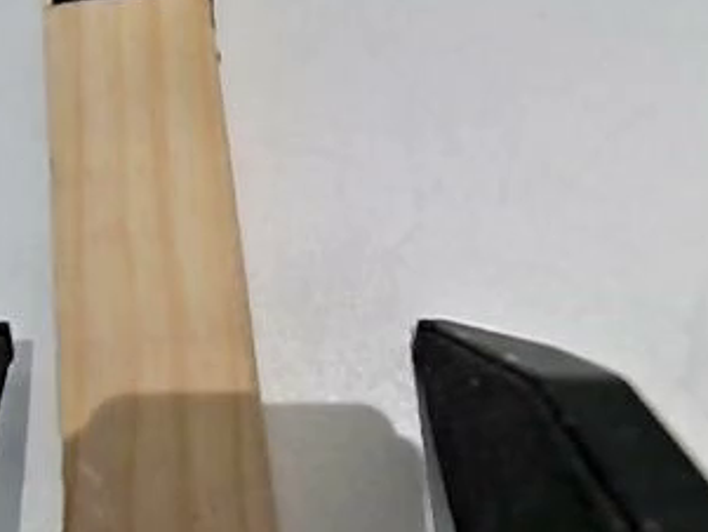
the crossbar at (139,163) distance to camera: 100 millimeters.
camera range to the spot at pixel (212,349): 92 millimeters.
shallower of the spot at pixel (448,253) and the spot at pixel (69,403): The spot at pixel (69,403).
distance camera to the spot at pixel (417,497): 107 millimeters.
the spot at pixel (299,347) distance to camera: 113 millimeters.
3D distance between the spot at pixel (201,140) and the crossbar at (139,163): 9 millimeters.
